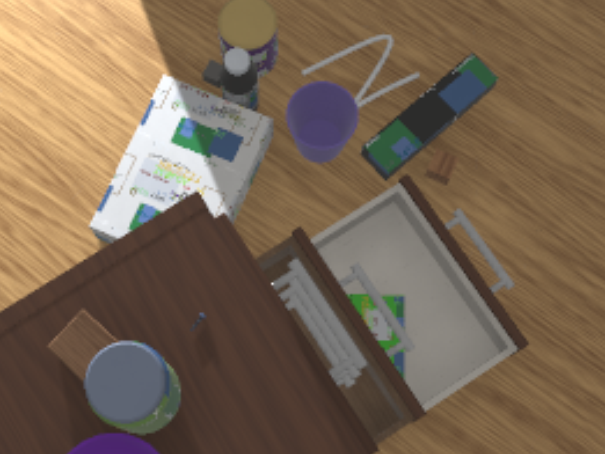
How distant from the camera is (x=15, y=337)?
36.25 inches

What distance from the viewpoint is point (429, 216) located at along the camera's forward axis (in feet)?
4.294

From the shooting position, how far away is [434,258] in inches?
53.39

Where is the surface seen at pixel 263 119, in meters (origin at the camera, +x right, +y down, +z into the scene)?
(-0.049, -0.134, 1.349)

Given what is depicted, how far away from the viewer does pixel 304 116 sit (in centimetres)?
139.3

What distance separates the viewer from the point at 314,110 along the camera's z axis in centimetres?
138.8

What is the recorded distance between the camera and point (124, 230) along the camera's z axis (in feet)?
4.307

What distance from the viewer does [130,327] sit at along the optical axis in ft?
3.033

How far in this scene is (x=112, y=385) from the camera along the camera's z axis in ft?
2.621

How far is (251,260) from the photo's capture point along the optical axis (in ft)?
3.146

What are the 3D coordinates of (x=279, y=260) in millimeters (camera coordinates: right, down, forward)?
(-27, 39, 1270)
